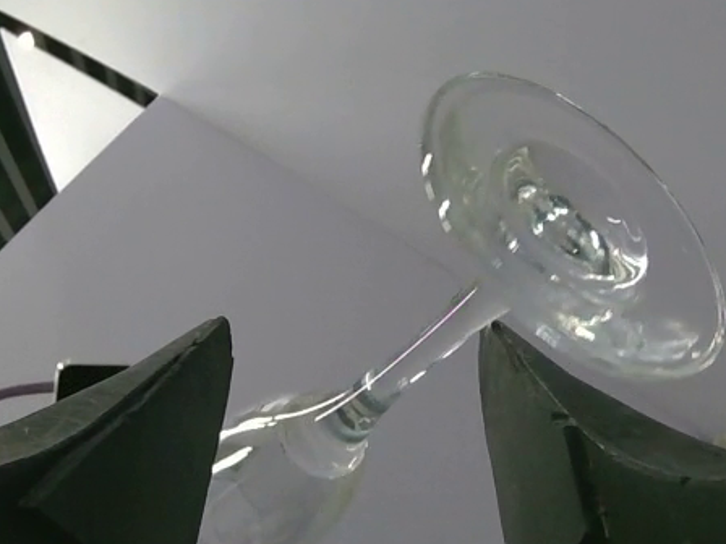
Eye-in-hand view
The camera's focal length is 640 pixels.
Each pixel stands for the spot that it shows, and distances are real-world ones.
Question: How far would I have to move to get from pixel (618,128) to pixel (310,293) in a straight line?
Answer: 42.3 centimeters

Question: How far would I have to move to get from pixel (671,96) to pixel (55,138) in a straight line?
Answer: 112.3 centimeters

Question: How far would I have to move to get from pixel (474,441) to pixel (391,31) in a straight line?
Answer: 48.0 centimeters

